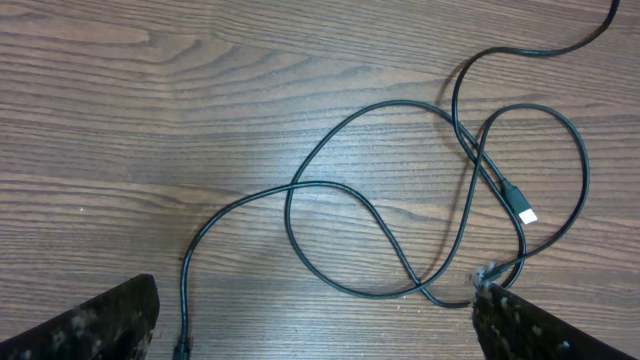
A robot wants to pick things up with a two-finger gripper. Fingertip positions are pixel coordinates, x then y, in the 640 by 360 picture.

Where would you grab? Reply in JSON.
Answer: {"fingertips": [[499, 211], [526, 191]]}

